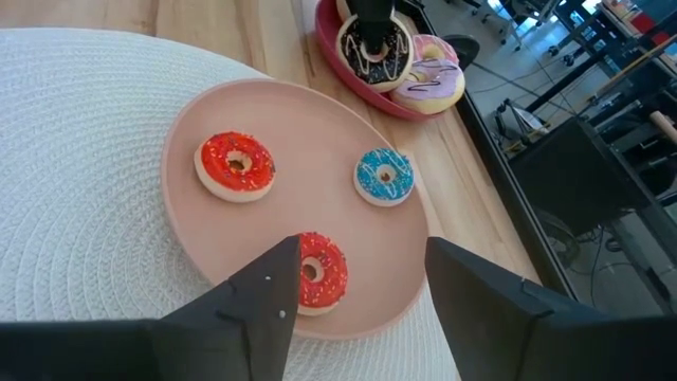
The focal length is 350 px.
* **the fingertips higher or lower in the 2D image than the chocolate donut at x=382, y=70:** Lower
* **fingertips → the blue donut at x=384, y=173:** 17.1 centimeters
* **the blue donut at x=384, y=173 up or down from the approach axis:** Down
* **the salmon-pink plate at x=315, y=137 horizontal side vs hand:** Left
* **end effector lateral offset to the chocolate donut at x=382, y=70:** Right: 3.5 centimeters
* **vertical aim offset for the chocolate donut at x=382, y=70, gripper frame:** Up: 5.1 centimeters
